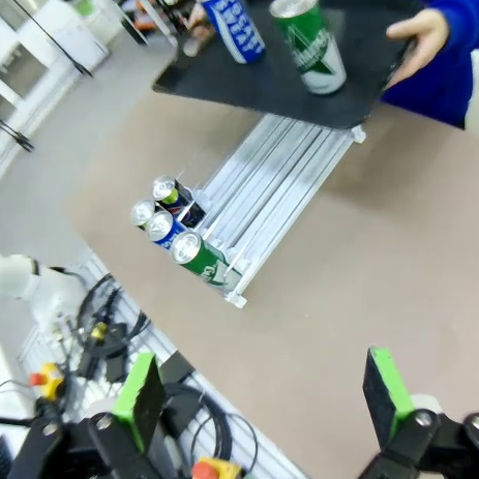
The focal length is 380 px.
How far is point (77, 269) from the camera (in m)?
1.03
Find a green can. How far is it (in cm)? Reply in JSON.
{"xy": [205, 261], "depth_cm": 52.8}
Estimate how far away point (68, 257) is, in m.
2.30
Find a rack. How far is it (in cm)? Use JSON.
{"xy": [253, 197], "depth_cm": 68.7}
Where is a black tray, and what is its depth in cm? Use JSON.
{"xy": [267, 85], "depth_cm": 53.0}
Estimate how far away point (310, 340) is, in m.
0.54
